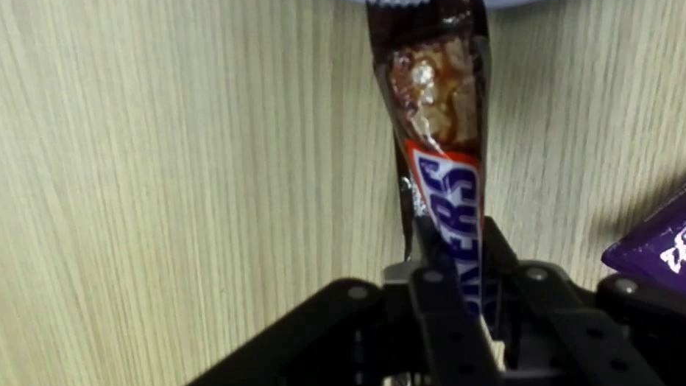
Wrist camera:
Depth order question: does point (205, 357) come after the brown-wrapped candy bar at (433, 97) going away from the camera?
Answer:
yep
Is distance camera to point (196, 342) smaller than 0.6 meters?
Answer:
yep
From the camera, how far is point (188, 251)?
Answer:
I'd say 259 millimeters.
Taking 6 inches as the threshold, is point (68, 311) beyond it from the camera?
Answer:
yep
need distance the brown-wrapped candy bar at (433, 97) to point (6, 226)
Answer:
About 234 millimeters, straight-line.
